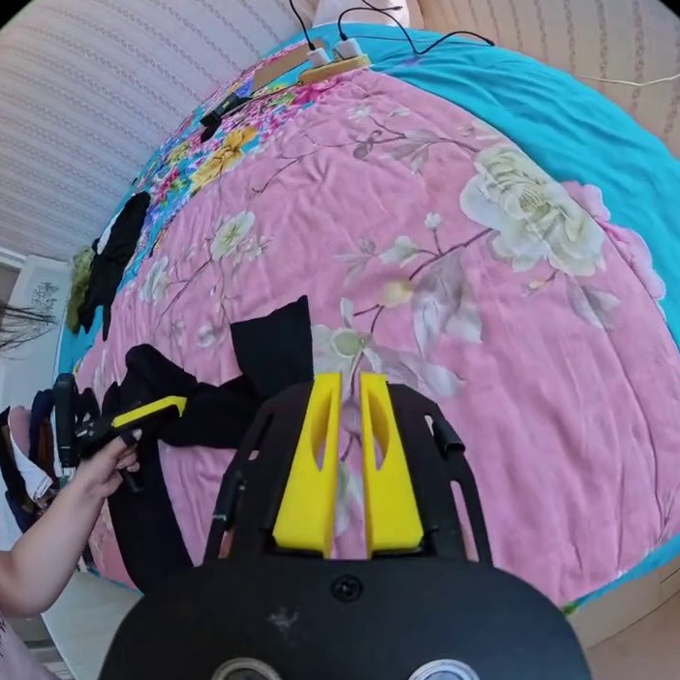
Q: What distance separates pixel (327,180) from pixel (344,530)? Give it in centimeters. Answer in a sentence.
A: As the crow flies, pixel (327,180) to pixel (344,530) is 52.6 centimeters.
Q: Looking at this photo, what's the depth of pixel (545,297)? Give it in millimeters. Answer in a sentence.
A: The estimated depth of pixel (545,297) from the camera is 236 millimeters.
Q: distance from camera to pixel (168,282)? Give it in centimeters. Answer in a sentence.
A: Measured from the camera, pixel (168,282) is 60.3 centimeters away.
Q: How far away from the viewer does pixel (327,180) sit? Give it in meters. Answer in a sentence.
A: From the lens, pixel (327,180) is about 0.437 meters away.
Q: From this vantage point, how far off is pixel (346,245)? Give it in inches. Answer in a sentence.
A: From the lens, pixel (346,245) is about 15.0 inches away.
